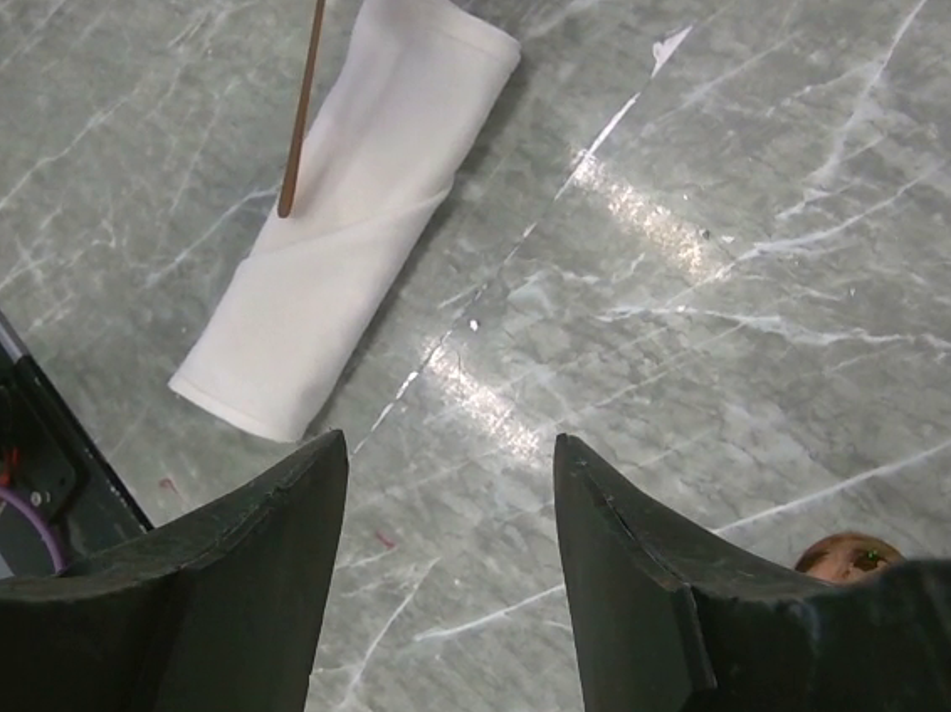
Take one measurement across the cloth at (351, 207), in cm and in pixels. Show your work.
True span ~ 25.1 cm
Edge pixels: (240, 427), (454, 5)
Span in pixels = sqrt((454 - 240)**2 + (427 - 5)**2) = 473 px
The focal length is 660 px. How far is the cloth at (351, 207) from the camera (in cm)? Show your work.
Distance from the camera = focal length * true span / span in pixels = 660 * 25.1 / 473 = 35.0 cm
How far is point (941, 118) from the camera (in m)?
0.265
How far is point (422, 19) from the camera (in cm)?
33.3
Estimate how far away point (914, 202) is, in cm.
26.9
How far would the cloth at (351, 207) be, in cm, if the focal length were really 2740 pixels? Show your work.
Distance from the camera = focal length * true span / span in pixels = 2740 * 25.1 / 473 = 145.4 cm
